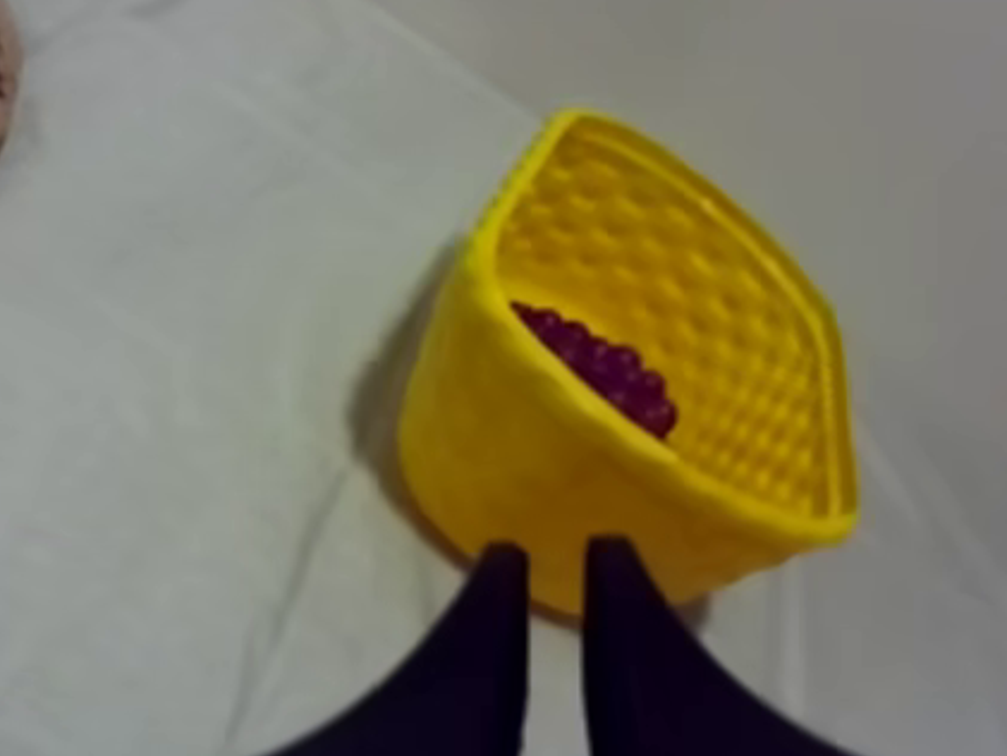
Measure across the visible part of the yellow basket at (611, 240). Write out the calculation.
Actual size ~ 16.7 cm
Edge pixels: (450, 273), (836, 540)
Apparent size = sqrt((836 - 450)**2 + (540 - 273)**2) = 469 px
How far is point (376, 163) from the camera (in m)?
0.491
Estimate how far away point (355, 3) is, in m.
0.598
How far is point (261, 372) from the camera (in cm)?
35.3
